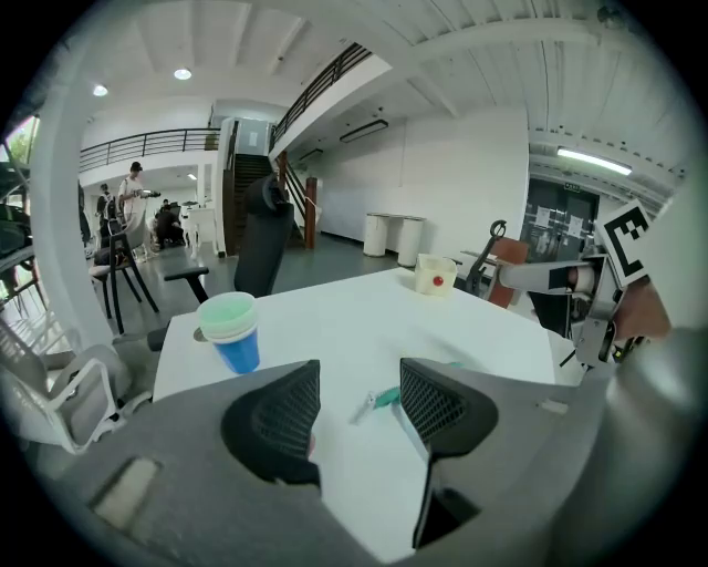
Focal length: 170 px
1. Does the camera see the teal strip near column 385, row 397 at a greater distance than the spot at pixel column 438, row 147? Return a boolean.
false
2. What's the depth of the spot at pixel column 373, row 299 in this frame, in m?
0.453 m
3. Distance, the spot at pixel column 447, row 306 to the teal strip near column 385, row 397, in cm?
35.6 cm
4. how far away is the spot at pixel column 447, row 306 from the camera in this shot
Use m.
0.444 m
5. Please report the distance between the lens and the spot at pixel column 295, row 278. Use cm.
178.4 cm
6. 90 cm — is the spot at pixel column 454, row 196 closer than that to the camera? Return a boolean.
false
